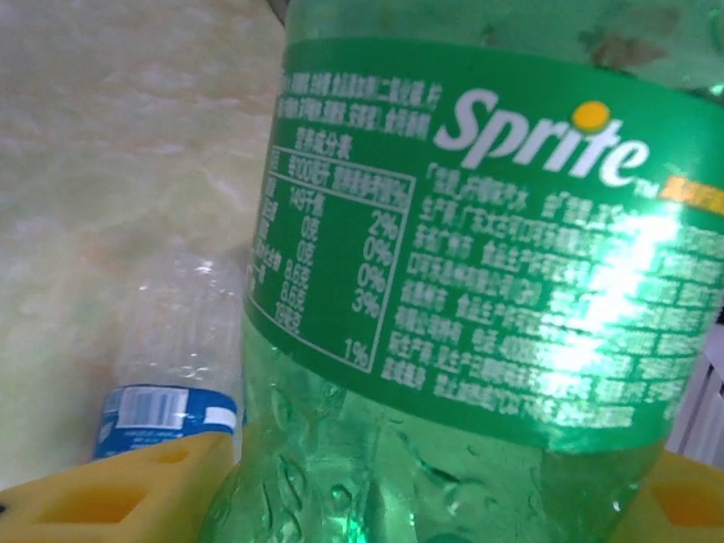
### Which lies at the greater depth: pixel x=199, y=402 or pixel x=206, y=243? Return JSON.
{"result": "pixel x=206, y=243"}

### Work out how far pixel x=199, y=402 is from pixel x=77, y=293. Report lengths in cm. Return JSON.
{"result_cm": 11}

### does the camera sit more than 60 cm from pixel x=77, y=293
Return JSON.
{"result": false}

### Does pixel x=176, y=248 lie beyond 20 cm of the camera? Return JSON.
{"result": true}

